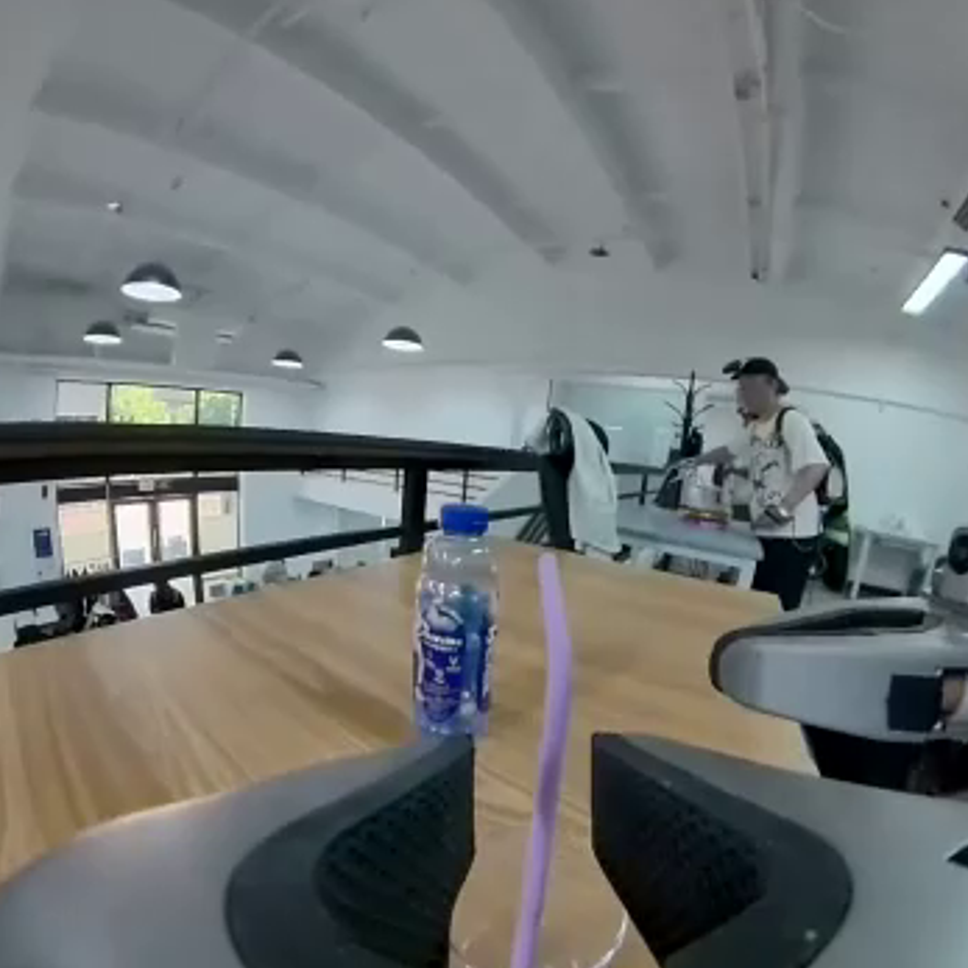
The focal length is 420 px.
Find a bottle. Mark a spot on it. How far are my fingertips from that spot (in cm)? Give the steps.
Where the fingertips would meet: pixel (563, 733), depth ≈ 11.0 cm
Bottle: pixel (461, 592), depth ≈ 33.3 cm
Ahead = object depth − fingertip depth = 33.3 − 11.0 = 22.3 cm
Right of the fingertips ≈ -6.6 cm
Down from the fingertips ≈ -1.1 cm
Distance = √(ahead² + right² + down²) = √(22.3² + (-6.6)² + (-1.1)²) = 23.3 cm
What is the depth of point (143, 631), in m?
0.438
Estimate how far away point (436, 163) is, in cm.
304.4
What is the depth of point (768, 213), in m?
2.904
